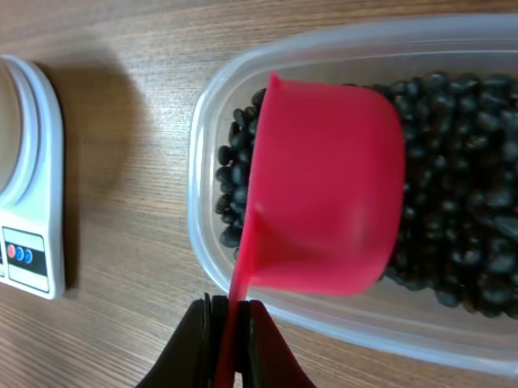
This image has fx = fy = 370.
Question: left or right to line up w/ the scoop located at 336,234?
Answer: right

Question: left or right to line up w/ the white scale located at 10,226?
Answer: left

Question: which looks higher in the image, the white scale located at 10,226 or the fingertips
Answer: the white scale located at 10,226

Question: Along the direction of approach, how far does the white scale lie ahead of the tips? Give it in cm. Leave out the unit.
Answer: 22.2

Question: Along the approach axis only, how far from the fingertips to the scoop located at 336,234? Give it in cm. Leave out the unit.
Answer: 3.4

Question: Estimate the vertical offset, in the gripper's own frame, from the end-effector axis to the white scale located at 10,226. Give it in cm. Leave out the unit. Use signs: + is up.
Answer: -10.7

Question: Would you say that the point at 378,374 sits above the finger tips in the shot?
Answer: no

